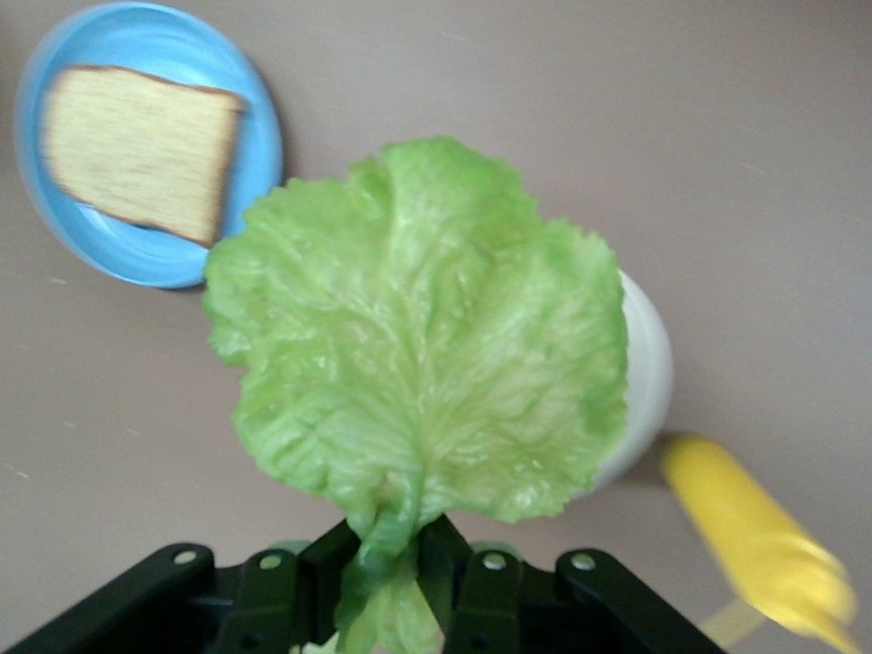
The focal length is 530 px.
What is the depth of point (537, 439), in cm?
13.3
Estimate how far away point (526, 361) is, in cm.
13.0
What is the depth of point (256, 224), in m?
0.134
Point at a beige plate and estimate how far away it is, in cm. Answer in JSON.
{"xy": [647, 368], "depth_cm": 39.8}
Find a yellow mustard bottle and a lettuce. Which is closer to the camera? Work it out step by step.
Yellow mustard bottle: pixel (756, 538), depth ≈ 26.7 cm
Lettuce: pixel (423, 341), depth ≈ 12.7 cm
Depths: 12.7 < 26.7
Closer: lettuce
